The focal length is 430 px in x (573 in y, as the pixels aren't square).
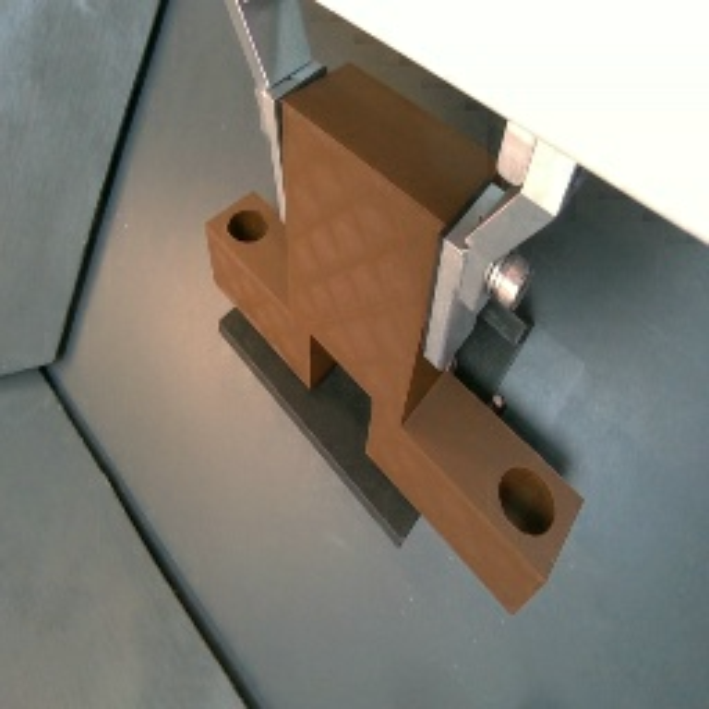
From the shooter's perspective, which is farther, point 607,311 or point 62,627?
point 62,627

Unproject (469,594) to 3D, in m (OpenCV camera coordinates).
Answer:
(0.059, 0.086, 0.206)

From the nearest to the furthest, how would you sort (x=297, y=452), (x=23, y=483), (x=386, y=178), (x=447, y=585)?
1. (x=386, y=178)
2. (x=447, y=585)
3. (x=297, y=452)
4. (x=23, y=483)

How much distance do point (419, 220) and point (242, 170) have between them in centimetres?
17.6

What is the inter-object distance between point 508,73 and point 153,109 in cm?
27.7

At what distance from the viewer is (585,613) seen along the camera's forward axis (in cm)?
18.4

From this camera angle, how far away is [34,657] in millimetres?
264

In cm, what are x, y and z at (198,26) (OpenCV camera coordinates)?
(-9.2, -15.2, 26.4)

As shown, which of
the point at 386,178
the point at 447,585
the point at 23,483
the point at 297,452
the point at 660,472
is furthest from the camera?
the point at 23,483

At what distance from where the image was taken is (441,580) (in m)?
0.21

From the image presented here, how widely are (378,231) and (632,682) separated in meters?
0.18

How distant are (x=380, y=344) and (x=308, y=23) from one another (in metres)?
0.16

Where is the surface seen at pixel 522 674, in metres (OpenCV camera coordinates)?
(0.081, 0.111, 0.197)

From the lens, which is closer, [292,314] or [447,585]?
[292,314]

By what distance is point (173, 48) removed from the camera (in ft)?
0.90

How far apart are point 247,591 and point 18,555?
0.525 feet

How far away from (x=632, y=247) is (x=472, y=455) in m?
0.09

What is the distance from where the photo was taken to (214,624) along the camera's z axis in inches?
11.02

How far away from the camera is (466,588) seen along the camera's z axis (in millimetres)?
207

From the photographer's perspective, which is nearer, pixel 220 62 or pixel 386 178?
pixel 386 178

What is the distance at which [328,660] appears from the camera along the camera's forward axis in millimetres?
243

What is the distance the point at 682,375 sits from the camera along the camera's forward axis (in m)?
0.17

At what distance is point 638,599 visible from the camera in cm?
17.5
